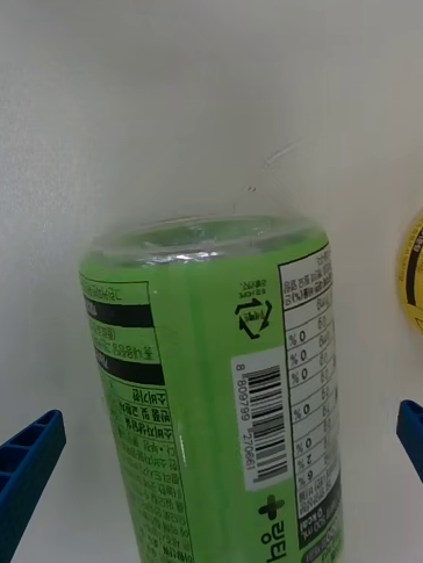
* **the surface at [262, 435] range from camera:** 10.0 cm
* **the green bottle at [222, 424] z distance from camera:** 9.8 cm
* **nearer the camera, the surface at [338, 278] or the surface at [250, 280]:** The surface at [250, 280]
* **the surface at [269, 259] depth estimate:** 9.2 cm
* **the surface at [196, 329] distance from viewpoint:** 9.2 cm
